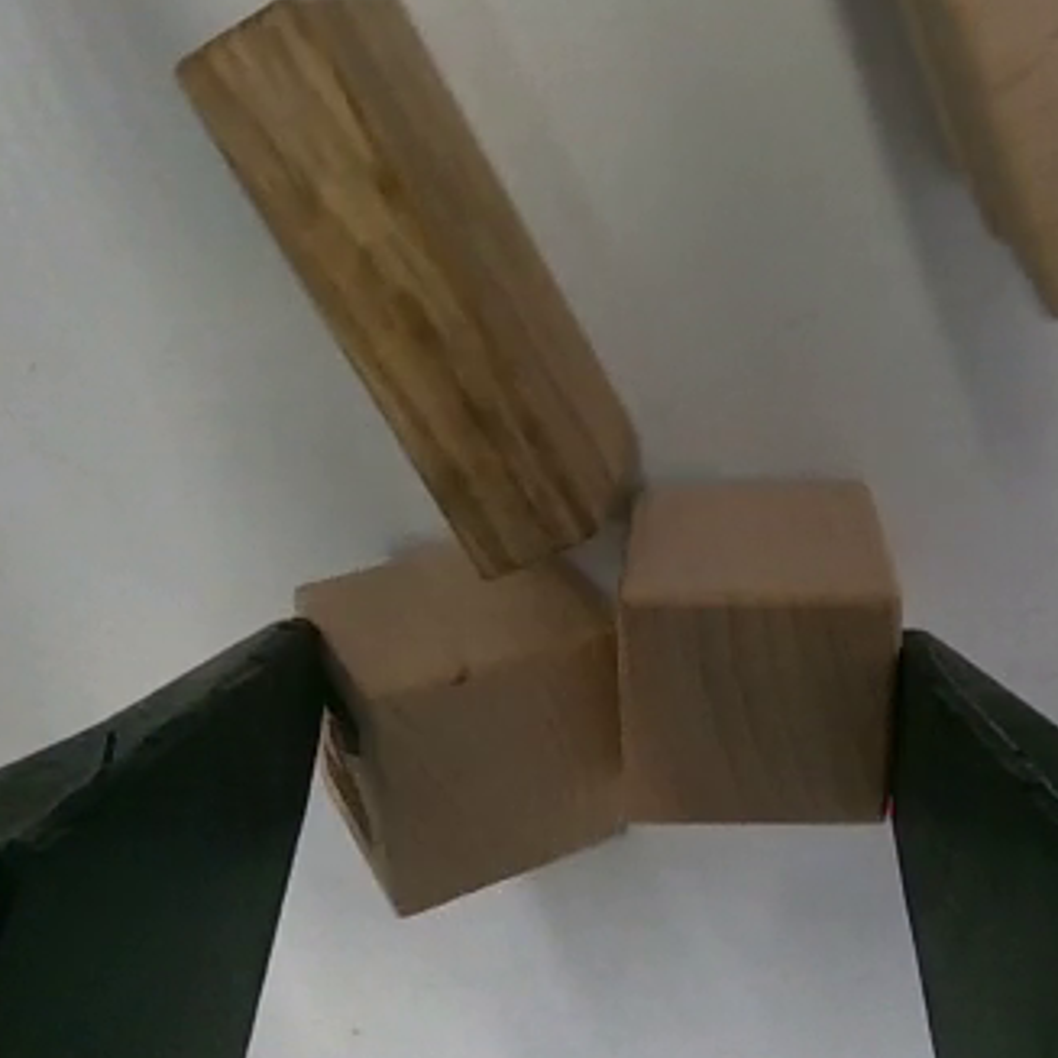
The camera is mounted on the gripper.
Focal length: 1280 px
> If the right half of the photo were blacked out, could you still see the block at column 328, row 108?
yes
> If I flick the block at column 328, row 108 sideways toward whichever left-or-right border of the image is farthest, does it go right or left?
right
